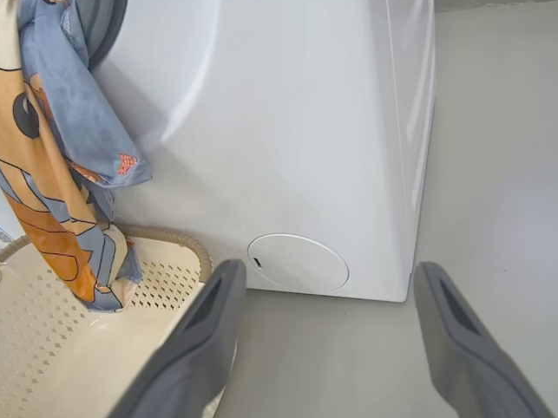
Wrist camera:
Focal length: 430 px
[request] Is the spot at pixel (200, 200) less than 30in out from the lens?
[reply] Yep.
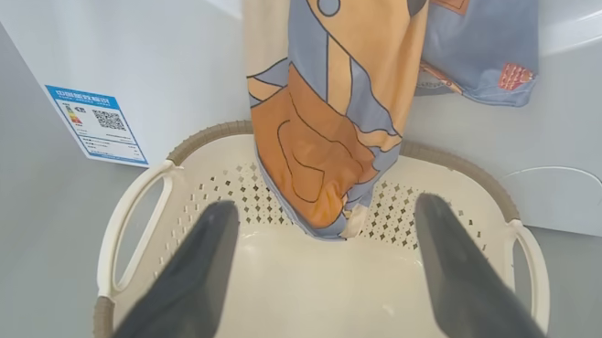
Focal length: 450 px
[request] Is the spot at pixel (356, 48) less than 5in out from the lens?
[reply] Nope.
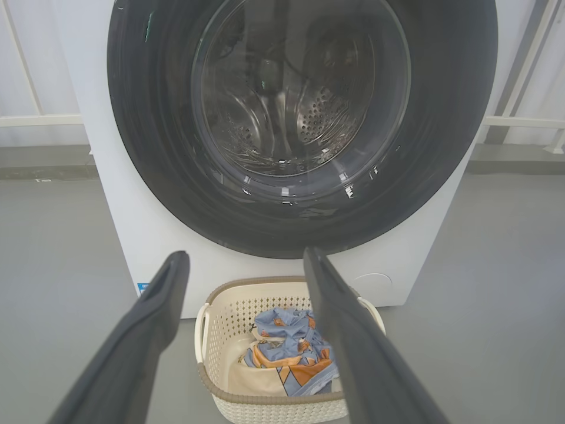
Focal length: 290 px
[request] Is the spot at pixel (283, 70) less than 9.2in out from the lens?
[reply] Nope.
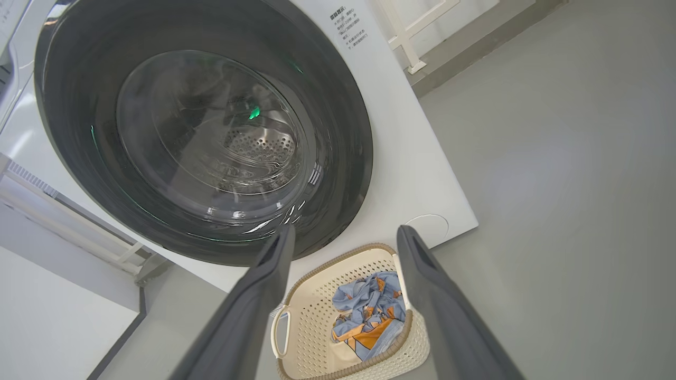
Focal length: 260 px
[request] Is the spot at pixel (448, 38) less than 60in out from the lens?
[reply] Yep.
